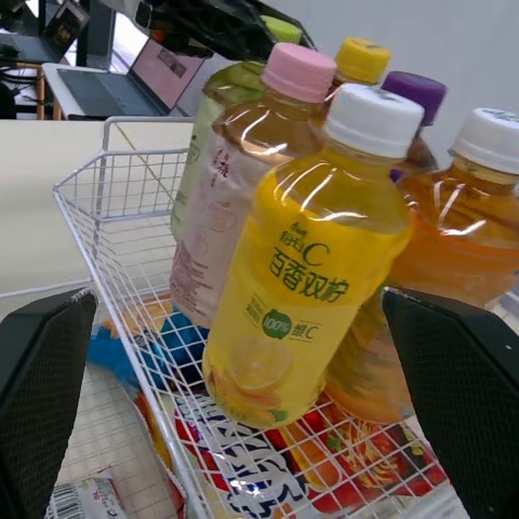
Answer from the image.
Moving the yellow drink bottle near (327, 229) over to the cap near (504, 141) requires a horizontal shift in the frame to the right.
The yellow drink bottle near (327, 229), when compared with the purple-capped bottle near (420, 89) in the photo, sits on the left.
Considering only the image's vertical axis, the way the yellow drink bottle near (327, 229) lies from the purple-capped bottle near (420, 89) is down.
